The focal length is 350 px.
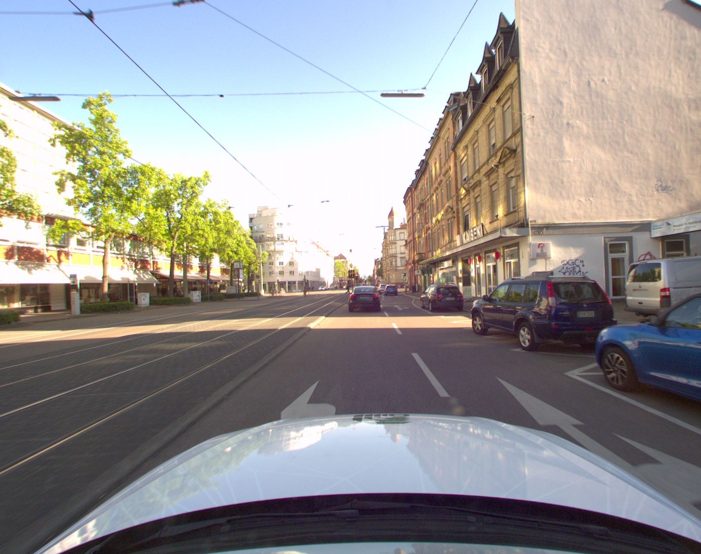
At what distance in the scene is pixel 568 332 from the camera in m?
6.79

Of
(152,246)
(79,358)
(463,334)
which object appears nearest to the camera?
(79,358)

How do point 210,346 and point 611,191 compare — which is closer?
point 210,346

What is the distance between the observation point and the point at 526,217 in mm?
16370

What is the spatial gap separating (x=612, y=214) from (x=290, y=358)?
55.8 ft

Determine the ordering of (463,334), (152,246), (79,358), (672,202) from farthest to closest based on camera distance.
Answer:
1. (152,246)
2. (672,202)
3. (463,334)
4. (79,358)

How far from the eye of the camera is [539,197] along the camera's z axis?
1618cm

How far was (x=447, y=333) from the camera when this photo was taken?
10459 mm

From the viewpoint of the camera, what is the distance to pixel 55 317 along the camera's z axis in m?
26.2

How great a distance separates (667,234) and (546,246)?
5438 millimetres

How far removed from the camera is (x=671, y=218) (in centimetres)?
1478

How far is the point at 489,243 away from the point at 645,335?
1614cm

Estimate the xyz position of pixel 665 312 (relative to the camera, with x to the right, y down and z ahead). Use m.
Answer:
(4.03, 0.44, 4.12)

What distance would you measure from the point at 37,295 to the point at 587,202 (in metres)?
44.1

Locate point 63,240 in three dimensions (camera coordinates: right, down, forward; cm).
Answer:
(-2424, -303, 3167)

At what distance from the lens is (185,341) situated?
10444 millimetres

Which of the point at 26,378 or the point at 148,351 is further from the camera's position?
the point at 148,351

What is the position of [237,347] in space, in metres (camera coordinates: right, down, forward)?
(-2.78, 1.75, 8.89)

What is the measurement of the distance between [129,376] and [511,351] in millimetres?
7701

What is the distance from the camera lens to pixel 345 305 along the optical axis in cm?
2656

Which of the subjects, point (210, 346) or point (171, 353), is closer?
point (171, 353)

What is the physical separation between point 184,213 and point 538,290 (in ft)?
130

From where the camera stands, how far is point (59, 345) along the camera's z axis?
11.9m
